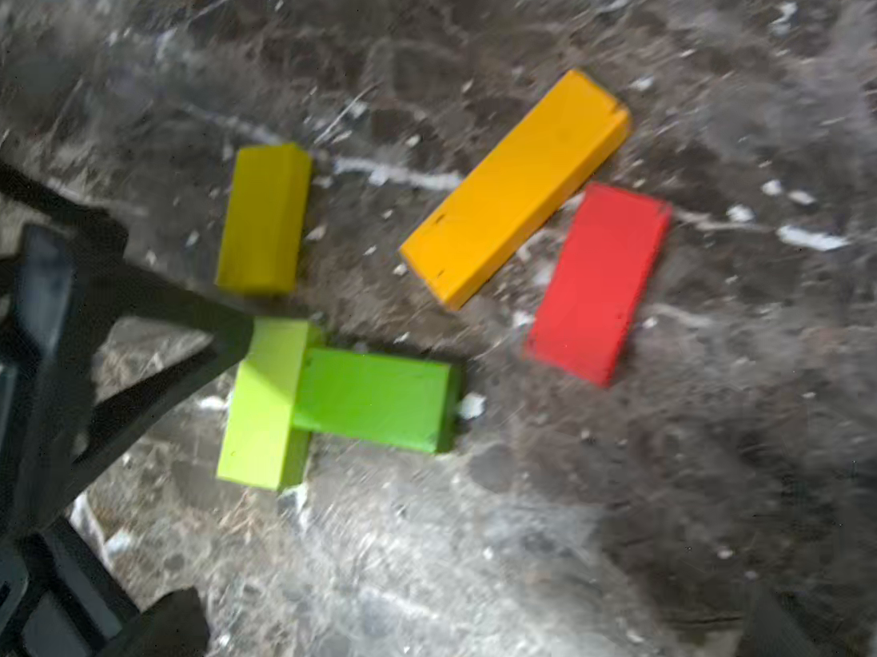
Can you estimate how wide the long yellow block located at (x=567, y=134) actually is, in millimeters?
32 mm.
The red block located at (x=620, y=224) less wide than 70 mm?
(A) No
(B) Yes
B
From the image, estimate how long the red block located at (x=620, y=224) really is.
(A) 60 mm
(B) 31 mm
A
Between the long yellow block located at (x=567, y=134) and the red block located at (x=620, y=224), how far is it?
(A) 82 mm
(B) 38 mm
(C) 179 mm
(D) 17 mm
B
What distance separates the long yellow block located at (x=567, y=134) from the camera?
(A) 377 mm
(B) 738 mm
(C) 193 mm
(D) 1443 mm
C
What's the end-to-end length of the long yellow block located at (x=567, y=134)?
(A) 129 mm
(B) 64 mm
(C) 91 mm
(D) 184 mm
C
